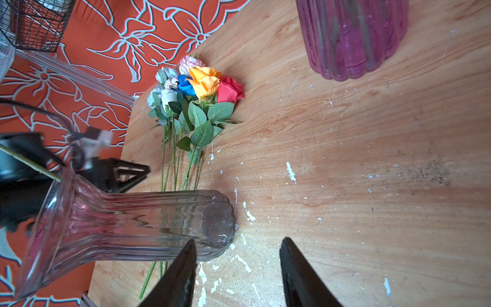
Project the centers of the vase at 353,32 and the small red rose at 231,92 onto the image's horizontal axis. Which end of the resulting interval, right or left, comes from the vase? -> right
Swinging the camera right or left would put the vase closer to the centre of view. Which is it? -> right
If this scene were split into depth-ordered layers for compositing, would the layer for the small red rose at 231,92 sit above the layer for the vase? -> no
